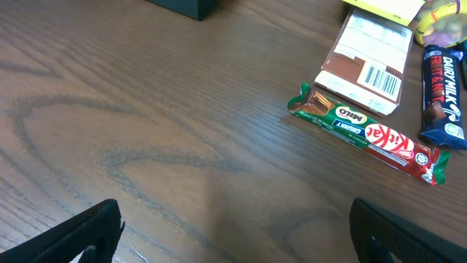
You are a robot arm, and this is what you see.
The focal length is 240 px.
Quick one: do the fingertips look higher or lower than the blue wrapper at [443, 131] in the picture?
The fingertips are lower in the picture.
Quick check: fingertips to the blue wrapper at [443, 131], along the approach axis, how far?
For the fingertips to be even with the blue wrapper at [443, 131], the arm must advance 11.9 cm.
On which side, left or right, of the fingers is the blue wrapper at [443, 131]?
For alignment with the blue wrapper at [443, 131], the direction of travel is right.
